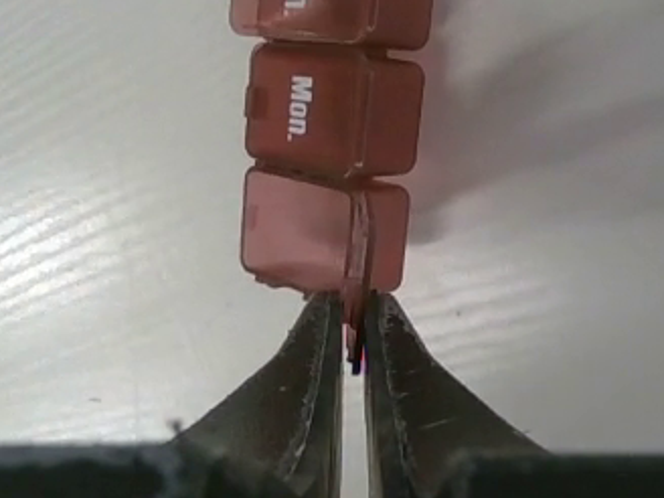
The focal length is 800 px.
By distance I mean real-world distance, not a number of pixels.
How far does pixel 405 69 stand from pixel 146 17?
8.7cm

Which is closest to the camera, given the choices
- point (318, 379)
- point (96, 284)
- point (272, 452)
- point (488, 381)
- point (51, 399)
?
point (272, 452)

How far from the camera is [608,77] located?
172 mm

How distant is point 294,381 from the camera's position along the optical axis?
0.099 metres

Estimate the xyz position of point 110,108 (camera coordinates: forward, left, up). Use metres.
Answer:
(0.232, 0.065, 0.041)

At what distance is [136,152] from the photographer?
9.14 inches

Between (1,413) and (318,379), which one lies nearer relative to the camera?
(318,379)

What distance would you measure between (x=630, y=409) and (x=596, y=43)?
3.43 inches

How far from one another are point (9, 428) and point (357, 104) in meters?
0.196

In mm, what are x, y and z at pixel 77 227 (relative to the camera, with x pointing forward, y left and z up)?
(249, 79, 7)

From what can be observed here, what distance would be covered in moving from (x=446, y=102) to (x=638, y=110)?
0.044m

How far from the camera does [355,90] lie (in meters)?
0.163

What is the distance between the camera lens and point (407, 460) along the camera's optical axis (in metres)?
0.073

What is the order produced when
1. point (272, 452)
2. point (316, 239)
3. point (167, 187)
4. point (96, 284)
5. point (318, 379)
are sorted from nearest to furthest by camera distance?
point (272, 452), point (318, 379), point (316, 239), point (167, 187), point (96, 284)

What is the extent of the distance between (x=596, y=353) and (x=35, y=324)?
0.180 meters

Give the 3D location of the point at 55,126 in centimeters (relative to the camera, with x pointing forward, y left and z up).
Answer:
(24.3, 8.4, 3.7)

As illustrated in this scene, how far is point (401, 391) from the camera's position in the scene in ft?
0.312

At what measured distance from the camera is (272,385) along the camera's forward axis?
0.323 feet

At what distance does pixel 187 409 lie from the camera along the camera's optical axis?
9.79 inches

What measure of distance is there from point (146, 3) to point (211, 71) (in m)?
0.027

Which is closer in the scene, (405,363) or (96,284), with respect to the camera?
(405,363)

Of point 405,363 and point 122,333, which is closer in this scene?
point 405,363

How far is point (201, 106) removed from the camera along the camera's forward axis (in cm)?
21.9
